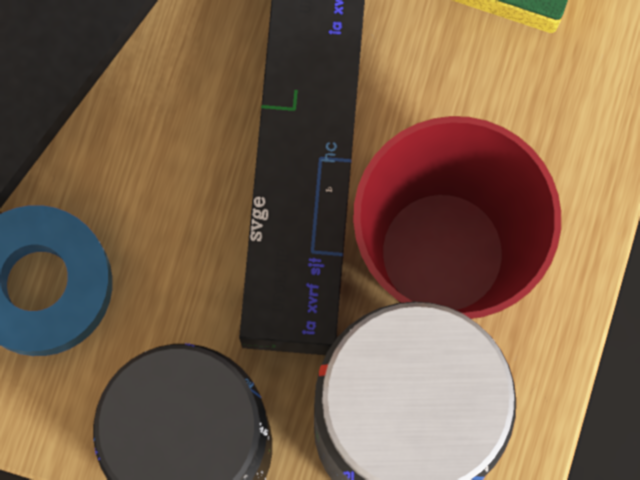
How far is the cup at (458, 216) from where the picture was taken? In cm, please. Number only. 81.4
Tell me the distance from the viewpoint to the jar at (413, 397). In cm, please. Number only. 64.7
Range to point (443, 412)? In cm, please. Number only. 64.6
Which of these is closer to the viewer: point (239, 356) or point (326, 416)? point (326, 416)
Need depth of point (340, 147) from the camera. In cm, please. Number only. 78.5
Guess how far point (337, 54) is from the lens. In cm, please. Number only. 79.3
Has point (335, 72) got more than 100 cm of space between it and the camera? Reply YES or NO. NO.
